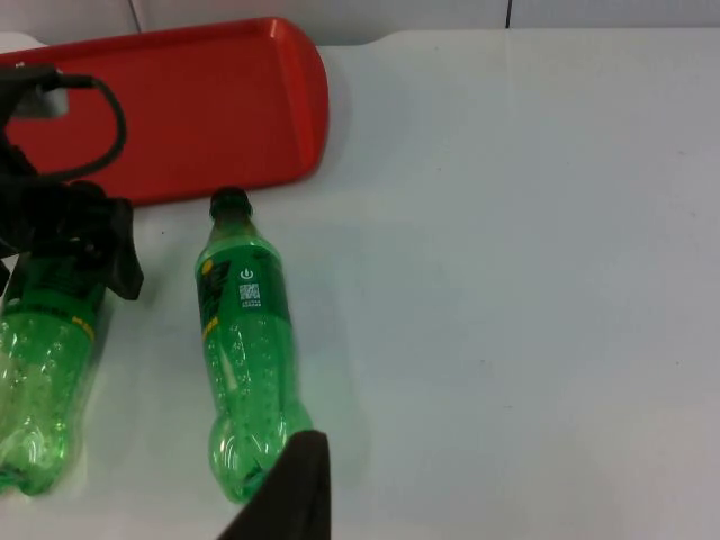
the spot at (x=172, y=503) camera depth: 41.1 centimetres
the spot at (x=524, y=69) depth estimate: 67.2 centimetres
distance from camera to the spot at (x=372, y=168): 59.3 centimetres
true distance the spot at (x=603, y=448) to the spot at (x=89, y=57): 61.8 centimetres
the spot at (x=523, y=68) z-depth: 67.3 centimetres
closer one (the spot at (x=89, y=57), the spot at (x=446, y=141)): the spot at (x=446, y=141)
